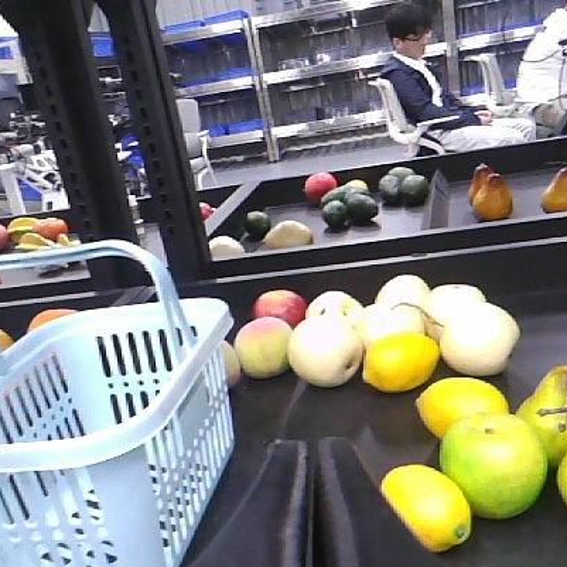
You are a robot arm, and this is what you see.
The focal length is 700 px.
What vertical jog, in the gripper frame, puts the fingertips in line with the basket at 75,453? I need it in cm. Down: 16.5 centimeters.
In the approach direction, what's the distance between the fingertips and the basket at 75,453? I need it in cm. 27.8 centimeters.
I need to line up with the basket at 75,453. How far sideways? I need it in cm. Left: 14.3 centimeters.
